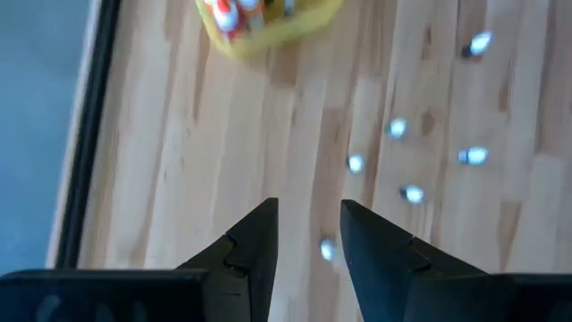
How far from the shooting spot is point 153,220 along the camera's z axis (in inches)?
16.27

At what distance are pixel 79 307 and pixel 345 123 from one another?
40.8 cm

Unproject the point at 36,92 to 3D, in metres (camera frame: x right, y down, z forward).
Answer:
(-0.377, -0.107, 0.428)

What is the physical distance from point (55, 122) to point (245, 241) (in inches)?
19.31

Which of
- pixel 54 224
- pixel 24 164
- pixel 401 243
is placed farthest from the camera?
pixel 24 164

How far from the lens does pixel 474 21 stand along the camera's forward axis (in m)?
0.427

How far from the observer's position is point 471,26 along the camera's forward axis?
42.7cm

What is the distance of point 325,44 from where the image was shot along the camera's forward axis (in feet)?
1.400

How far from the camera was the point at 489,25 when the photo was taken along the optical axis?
0.426 metres

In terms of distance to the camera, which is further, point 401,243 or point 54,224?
point 54,224

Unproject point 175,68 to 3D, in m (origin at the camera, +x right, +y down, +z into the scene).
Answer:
(-0.166, -0.142, 0.426)

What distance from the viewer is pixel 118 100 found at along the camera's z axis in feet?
1.388

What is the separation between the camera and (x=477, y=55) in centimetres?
42.4

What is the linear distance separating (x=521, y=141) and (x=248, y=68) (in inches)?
16.22

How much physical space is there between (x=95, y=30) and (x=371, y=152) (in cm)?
43.5

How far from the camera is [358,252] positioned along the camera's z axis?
0.284 feet

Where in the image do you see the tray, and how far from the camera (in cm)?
[267,32], 39.5 cm

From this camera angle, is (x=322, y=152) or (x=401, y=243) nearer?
(x=401, y=243)
